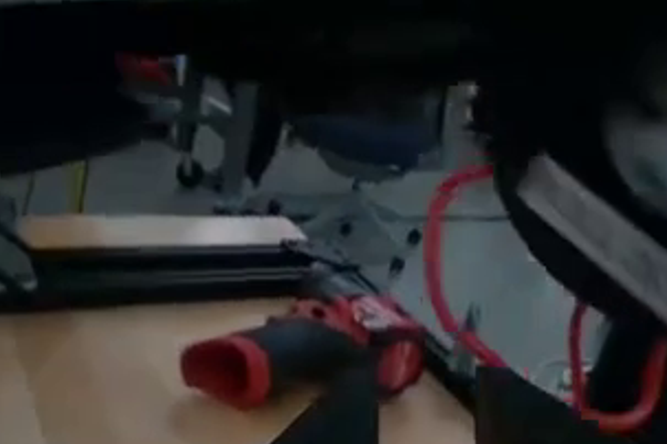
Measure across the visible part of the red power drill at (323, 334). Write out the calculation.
Physical size ~ 16.9 cm
Edges: (186, 347), (420, 325)
Size in pixels = sqrt((420 - 186)**2 + (347 - 325)**2) = 235 px
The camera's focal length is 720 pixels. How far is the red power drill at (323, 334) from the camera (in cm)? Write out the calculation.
Depth = focal length * physical size / size in pixels = 720 * 16.9 / 235 = 51.8 cm
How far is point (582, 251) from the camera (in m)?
0.11
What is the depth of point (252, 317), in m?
0.60
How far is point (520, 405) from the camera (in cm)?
8.6
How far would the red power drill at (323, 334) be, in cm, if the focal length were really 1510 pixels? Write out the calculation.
Depth = focal length * physical size / size in pixels = 1510 * 16.9 / 235 = 108.6 cm
